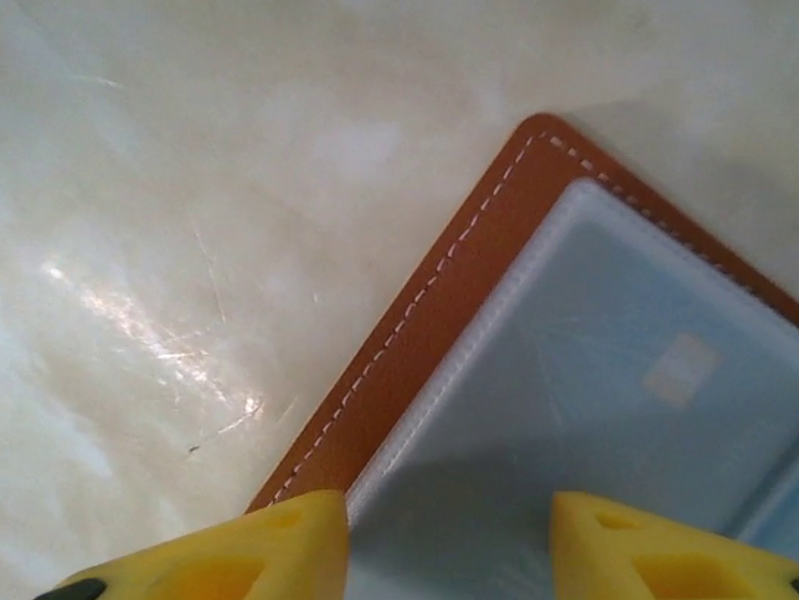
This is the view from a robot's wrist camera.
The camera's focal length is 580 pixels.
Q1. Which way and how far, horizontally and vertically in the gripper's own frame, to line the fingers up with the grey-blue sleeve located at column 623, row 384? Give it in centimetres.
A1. right 2.8cm; up 2.1cm

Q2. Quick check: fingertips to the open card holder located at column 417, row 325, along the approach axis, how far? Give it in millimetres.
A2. 17mm

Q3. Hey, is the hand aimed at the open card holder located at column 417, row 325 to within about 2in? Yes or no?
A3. yes

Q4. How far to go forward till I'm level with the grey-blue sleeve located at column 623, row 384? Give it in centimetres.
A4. 0.8cm

